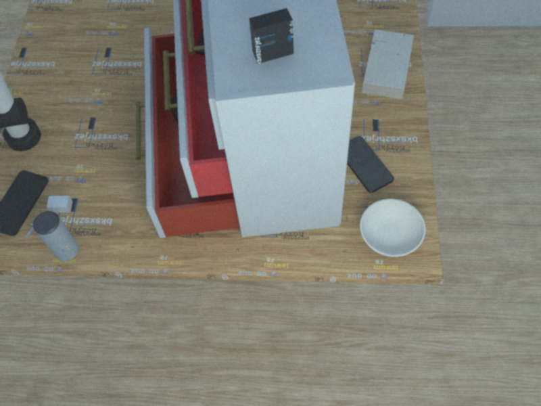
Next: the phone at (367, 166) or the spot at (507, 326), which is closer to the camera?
the phone at (367, 166)
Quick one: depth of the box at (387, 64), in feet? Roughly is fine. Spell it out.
five feet
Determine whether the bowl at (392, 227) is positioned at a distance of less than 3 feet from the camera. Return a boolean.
false
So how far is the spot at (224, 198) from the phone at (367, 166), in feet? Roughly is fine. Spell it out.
one foot
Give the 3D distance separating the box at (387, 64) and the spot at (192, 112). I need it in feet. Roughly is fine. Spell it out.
two feet
